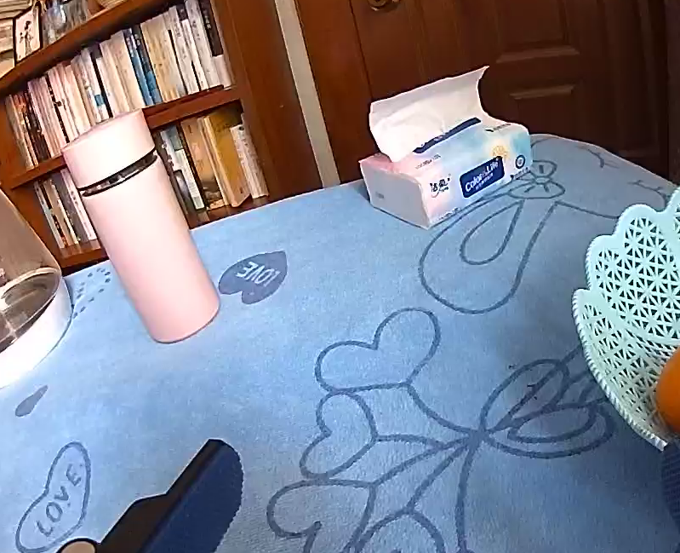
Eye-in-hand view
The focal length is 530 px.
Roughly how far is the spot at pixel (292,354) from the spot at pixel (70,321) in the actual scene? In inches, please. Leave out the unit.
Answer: 10.9
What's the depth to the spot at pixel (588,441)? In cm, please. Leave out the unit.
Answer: 19.9
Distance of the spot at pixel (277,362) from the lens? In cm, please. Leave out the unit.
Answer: 31.4
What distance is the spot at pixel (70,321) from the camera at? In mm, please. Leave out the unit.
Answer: 463
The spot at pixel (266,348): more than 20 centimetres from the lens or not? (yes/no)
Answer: Yes.
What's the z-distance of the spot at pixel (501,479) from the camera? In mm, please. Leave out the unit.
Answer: 199
